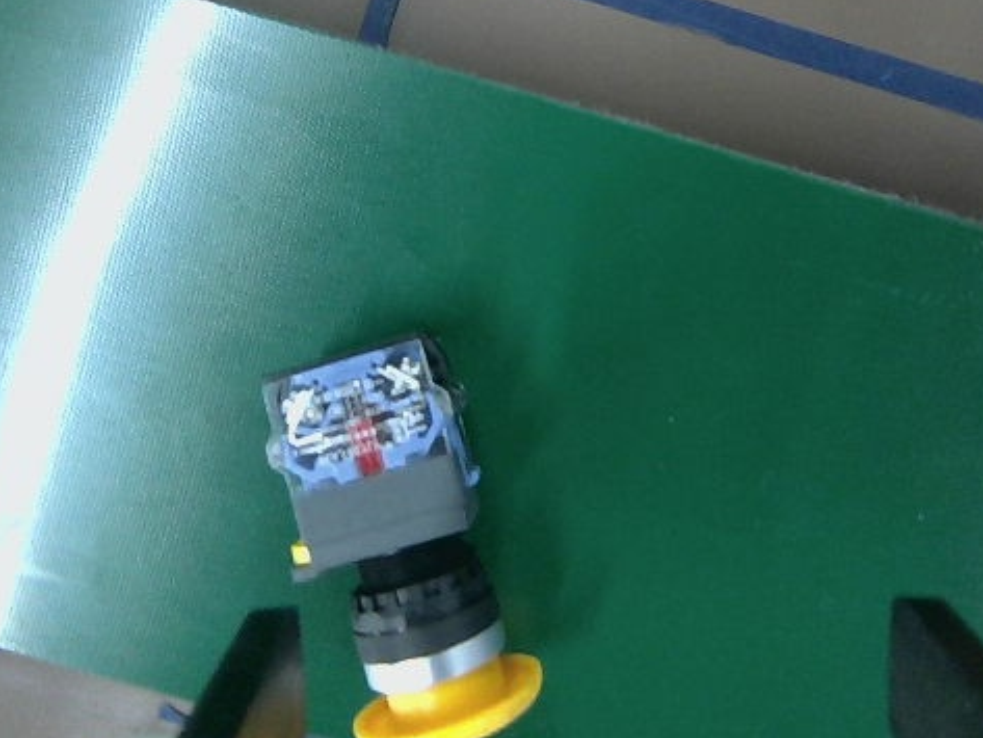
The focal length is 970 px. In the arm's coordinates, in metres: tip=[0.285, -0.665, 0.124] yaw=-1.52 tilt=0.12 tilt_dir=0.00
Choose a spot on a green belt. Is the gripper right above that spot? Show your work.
Green belt: at (784, 400)
Where the gripper would land: (572, 543)
Offset right in the picture ≈ 0.047 m
Offset up in the picture ≈ 0.031 m
Picture right, in the arm's axes = (cos(yaw), sin(yaw)) = (cos(-1.52), sin(-1.52)) = (0.051, -0.999)
Picture up, in the arm's axes = (-sin(yaw), cos(yaw)) = (0.999, 0.051)
Move = offset right × picture right + offset up × picture up = 0.047 × (0.051, -0.999) + 0.031 × (0.999, 0.051) = (0.033, -0.045) m
Target = tip + move = (0.285, -0.665) + (0.033, -0.045) = (0.318, -0.710) m
Length of the move = √(0.033² + (-0.045)²) = 0.056 m
Lined up (within 0.02 m)? 0.056 ≥ 0.02, so no
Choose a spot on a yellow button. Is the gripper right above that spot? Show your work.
Yellow button: at (395, 547)
Where the gripper would land: (572, 543)
Offset right in the picture ≈ -0.037 m
Offset up in the picture ≈ 0.005 m
Picture right, in the arm's axes = (cos(yaw), sin(yaw)) = (cos(-1.52), sin(-1.52)) = (0.051, -0.999)
Picture up, in the arm's axes = (-sin(yaw), cos(yaw)) = (0.999, 0.051)
Move = offset right × picture right + offset up × picture up = -0.037 × (0.051, -0.999) + 0.005 × (0.999, 0.051) = (0.003, 0.037) m
Target = tip + move = (0.285, -0.665) + (0.003, 0.037) = (0.288, -0.628) m
Length of the move = √(0.003² + 0.037²) = 0.037 m
Lined up (within 0.02 m)? 0.037 ≥ 0.02, so no
